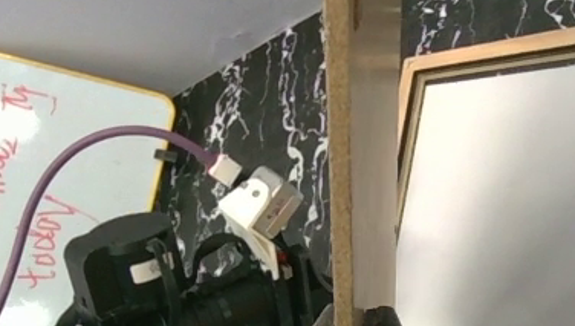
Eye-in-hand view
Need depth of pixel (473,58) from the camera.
Maybe 59.6 cm.

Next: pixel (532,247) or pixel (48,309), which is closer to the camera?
It's pixel (532,247).

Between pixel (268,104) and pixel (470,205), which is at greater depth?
That would be pixel (268,104).

